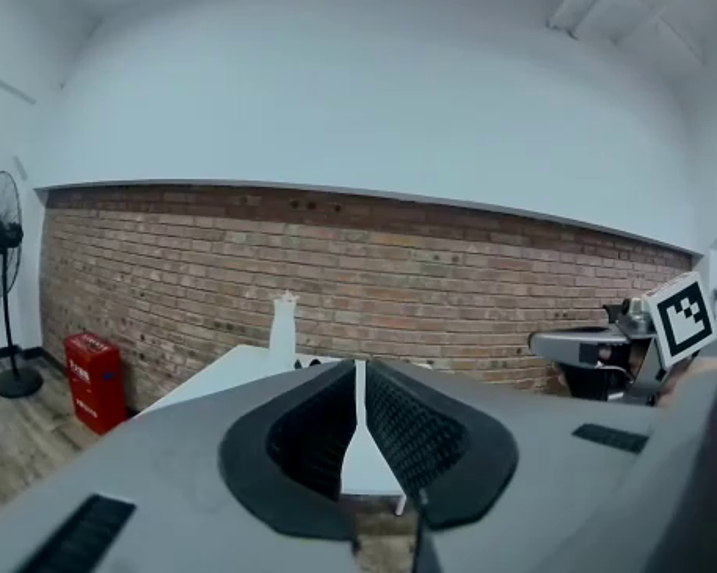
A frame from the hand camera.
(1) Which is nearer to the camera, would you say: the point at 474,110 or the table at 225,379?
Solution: table at 225,379
